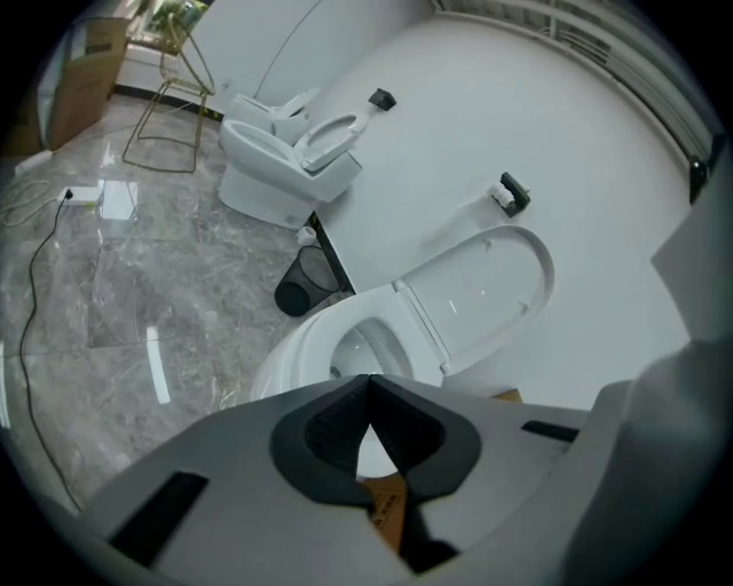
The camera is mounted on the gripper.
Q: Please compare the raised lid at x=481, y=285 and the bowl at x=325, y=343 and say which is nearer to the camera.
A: bowl
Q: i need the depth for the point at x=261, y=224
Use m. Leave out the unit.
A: 0.887
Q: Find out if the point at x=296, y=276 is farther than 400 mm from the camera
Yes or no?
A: yes
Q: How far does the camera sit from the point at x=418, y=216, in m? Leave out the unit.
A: 0.845
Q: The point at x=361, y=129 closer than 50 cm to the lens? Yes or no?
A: no
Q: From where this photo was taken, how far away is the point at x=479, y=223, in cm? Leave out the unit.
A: 68.9
